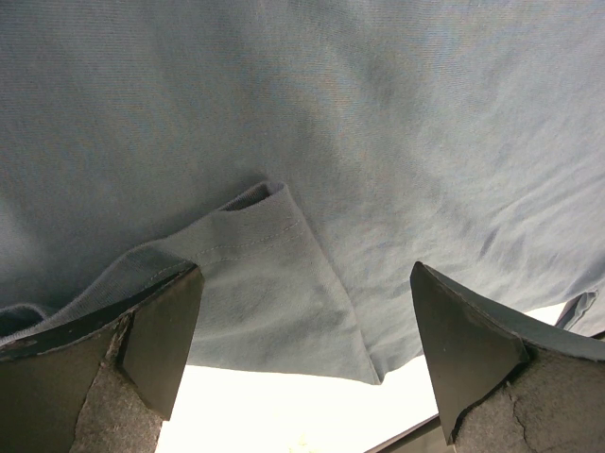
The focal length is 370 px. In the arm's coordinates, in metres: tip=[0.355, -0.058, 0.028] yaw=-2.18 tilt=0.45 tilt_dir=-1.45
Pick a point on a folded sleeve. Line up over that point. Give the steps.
Folded sleeve: pixel (274, 274)
Spot straight below the gripper: (291, 251)
Gap right in the picture ≈ -0.008 m
Gap up in the picture ≈ -0.012 m
Picture right, in the arm's axes = (cos(yaw), sin(yaw)) = (cos(-2.18), sin(-2.18)) = (-0.572, -0.820)
Picture up, in the arm's axes = (-sin(yaw), cos(yaw)) = (0.820, -0.572)
Move = gap right × picture right + gap up × picture up = -0.008 × (-0.572, -0.820) + (-0.012) × (0.820, -0.572) = (-0.005, 0.013) m
Goal = tip + move = (0.355, -0.058) + (-0.005, 0.013) = (0.350, -0.045) m
Length of the move = √((-0.005)² + 0.013²) = 0.014 m
Lined up before moving (within 0.02 m)? 0.014 < 0.02, so yes
